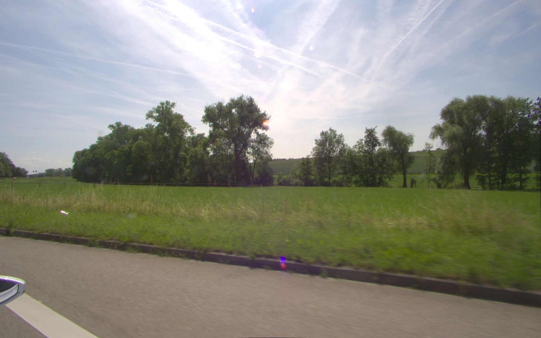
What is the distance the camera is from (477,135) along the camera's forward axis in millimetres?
58317

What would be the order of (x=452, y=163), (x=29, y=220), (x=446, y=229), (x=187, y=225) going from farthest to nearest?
(x=452, y=163)
(x=29, y=220)
(x=187, y=225)
(x=446, y=229)

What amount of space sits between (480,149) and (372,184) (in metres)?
23.6

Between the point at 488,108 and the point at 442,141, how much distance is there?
10.9 m

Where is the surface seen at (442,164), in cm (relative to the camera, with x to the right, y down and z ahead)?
(3659, -190, 5889)

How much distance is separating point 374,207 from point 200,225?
48.8 ft

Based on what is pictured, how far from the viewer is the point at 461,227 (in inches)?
217

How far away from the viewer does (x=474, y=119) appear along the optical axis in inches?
2224

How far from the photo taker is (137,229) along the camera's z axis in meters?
6.37

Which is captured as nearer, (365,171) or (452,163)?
(452,163)

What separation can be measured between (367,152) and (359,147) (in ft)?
20.2

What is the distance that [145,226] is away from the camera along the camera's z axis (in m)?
6.61

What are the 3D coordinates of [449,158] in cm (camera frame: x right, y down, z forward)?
(3798, -320, 5874)

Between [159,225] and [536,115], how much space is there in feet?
227

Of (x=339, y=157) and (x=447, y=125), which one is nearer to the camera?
(x=447, y=125)

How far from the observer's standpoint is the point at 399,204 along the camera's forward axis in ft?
70.9

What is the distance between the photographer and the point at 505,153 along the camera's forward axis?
59278 millimetres

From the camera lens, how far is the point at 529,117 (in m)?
54.4

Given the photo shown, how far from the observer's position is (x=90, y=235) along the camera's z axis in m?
6.37

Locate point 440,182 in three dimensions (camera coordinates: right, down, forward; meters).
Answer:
(39.19, 1.86, 63.92)

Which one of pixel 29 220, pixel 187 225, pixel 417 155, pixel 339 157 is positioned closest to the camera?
pixel 187 225

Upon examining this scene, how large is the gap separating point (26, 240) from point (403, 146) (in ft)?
236
